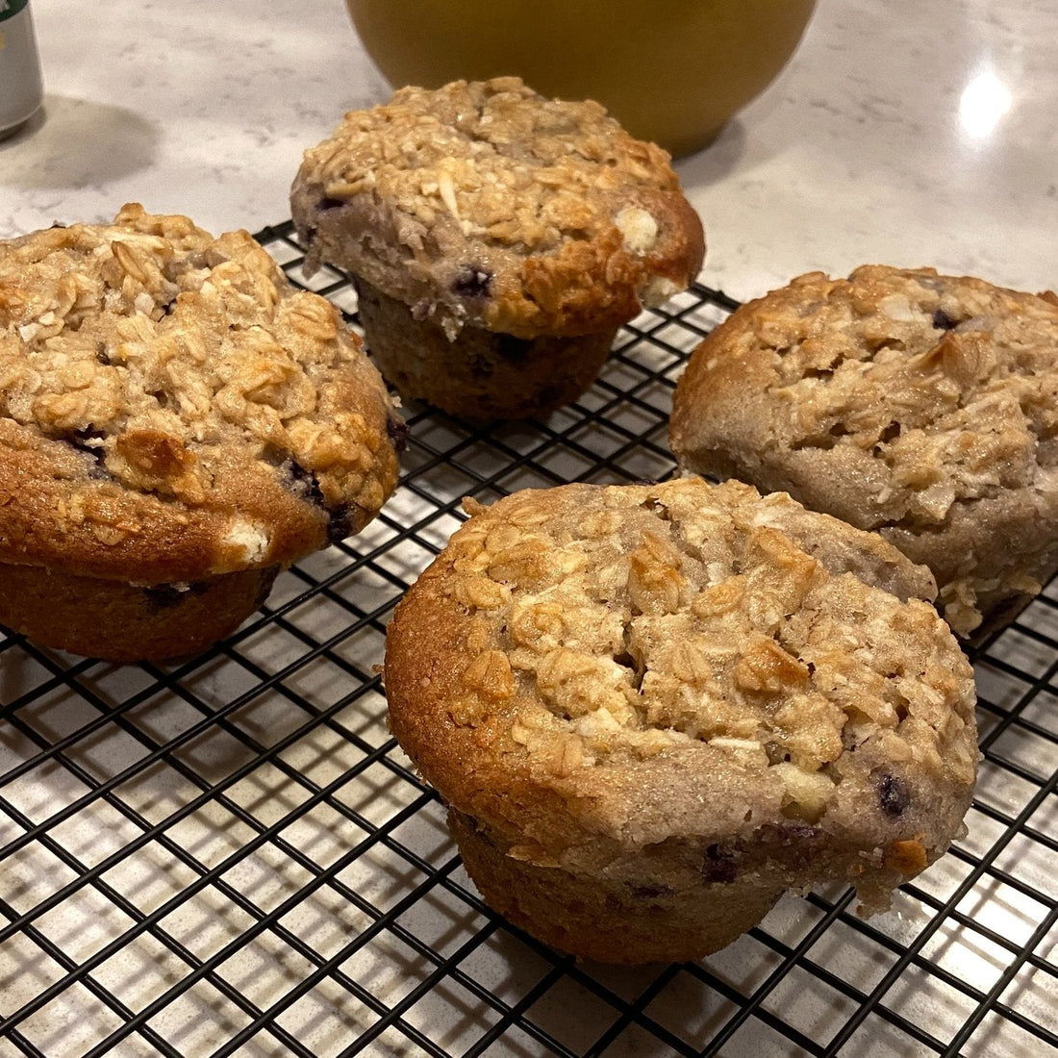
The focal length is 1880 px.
would the blueberry muffin at [677, 711] be more than 0.04 metres across
Yes

How far is the blueberry muffin at [677, 711] from me, looking through this camera?
~0.273 metres

